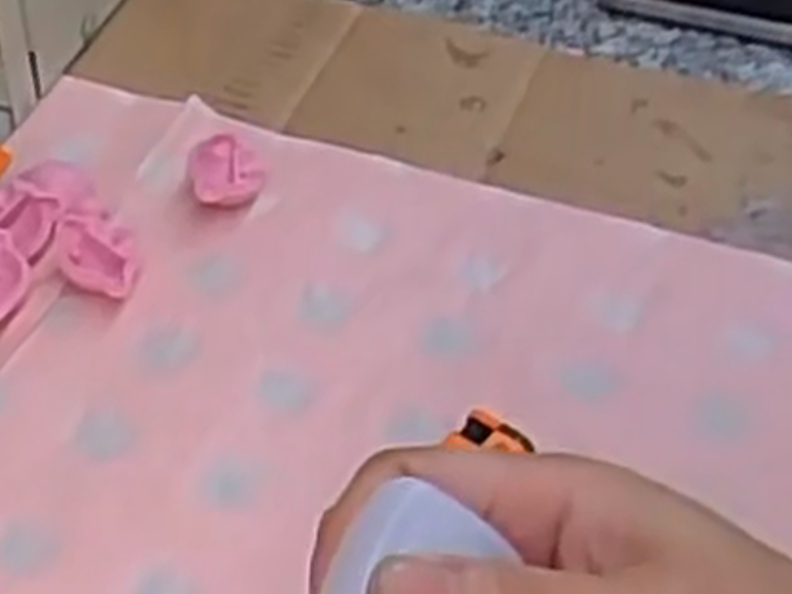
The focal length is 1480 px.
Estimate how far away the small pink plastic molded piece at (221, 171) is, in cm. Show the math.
Edges: (186, 173), (266, 173)
Physical size: about 3.0 cm
Size in the image = 266 - 186 = 80 px
Depth = focal length * physical size / size in the image = 1480 * 3.0 / 80 = 55.5 cm
